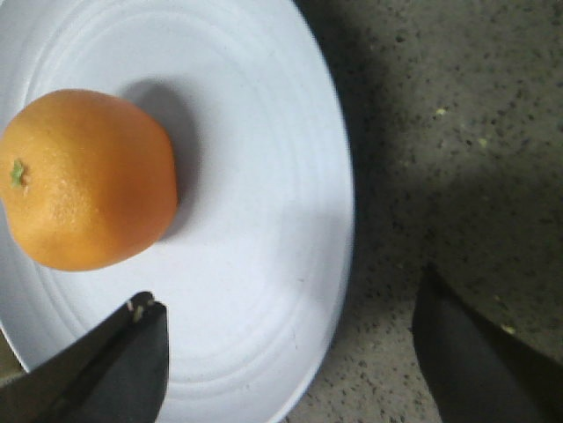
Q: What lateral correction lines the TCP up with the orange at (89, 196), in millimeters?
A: left by 70
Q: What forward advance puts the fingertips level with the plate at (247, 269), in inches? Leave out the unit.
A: 2.7
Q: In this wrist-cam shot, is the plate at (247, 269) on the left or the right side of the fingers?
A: left
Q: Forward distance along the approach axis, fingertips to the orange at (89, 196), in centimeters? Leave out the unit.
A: 4.7
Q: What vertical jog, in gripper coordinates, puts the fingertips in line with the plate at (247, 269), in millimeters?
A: down by 24
